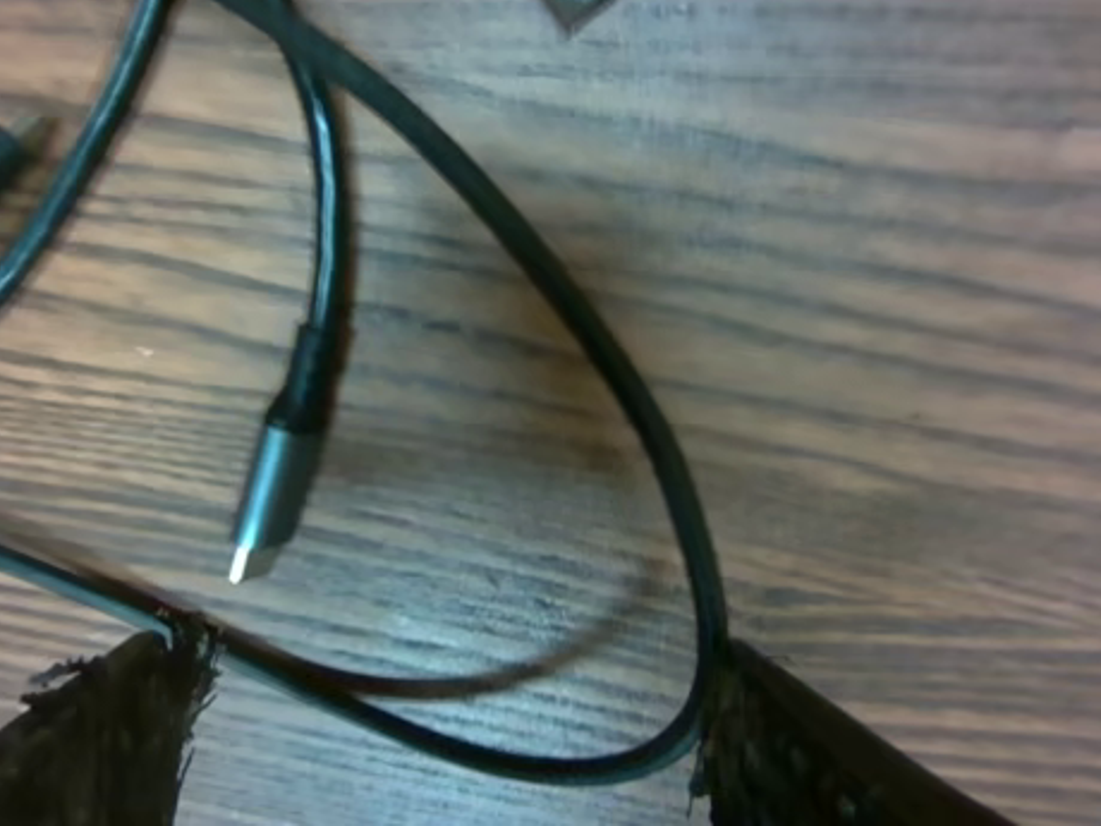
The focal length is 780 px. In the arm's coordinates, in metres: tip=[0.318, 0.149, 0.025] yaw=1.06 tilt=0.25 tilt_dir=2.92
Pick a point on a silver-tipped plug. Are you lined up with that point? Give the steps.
Silver-tipped plug: pixel (286, 458)
Going straight down, the gripper lands at: (468, 565)
Offset right in the image ≈ -0.029 m
Offset up in the image ≈ 0.018 m
Image right, in the arm's axes = (cos(yaw), sin(yaw)) = (cos(1.06), sin(1.06)) = (0.489, 0.872)
Image up, in the arm's axes = (-sin(yaw), cos(yaw)) = (-0.872, 0.489)
Move = offset right × image right + offset up × image up = -0.029 × (0.489, 0.872) + 0.018 × (-0.872, 0.489) = (-0.030, -0.016) m
Goal = tip + move = (0.318, 0.149) + (-0.030, -0.016) = (0.288, 0.133) m
Length of the move = √((-0.030)² + (-0.016)²) = 0.034 m
Lined up (within 0.02 m)? 0.034 ≥ 0.02, so no
